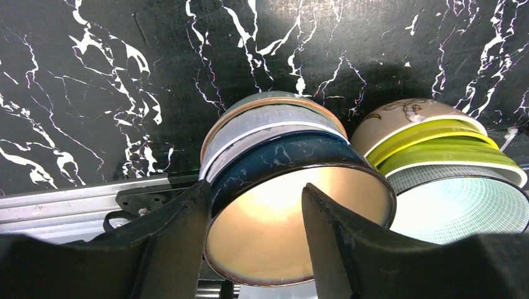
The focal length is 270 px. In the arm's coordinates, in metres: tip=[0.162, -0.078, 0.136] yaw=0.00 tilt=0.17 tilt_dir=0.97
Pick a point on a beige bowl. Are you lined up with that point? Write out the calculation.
Beige bowl: pixel (401, 114)
Spot straight below the gripper: (243, 80)
Gap right in the picture: about 0.125 m
Gap up in the picture: about -0.011 m
Picture right, in the arm's axes = (cos(yaw), sin(yaw)) = (cos(0.00), sin(0.00)) = (1.000, 0.000)
Picture up, in the arm's axes = (-sin(yaw), cos(yaw)) = (0.000, 1.000)
Move = gap right * picture right + gap up * picture up = 0.125 * (1.000, 0.000) + (-0.011) * (0.000, 1.000) = (0.125, -0.011) m
Goal = tip + move = (0.162, -0.078) + (0.125, -0.011) = (0.287, -0.089) m
Distance to move = sqrt(0.125^2 + (-0.011)^2) = 0.125 m
Lined up (within 0.02 m)? 0.125 >= 0.02, so no
